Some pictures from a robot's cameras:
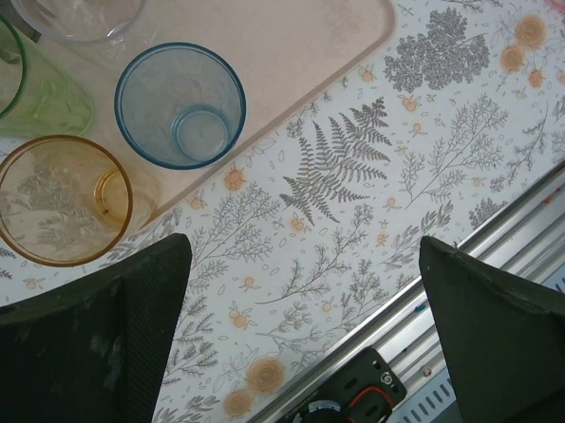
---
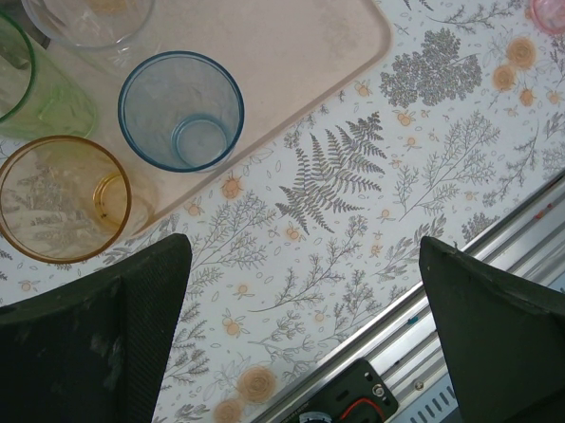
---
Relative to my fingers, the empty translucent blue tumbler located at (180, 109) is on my left.
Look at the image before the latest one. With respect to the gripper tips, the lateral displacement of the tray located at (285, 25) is 21 millimetres left.
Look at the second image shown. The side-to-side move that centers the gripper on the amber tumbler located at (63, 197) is 200 millimetres left.
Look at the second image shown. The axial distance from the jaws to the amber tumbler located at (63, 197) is 112 millimetres.
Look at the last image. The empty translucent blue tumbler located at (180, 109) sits 359 millimetres from the camera.
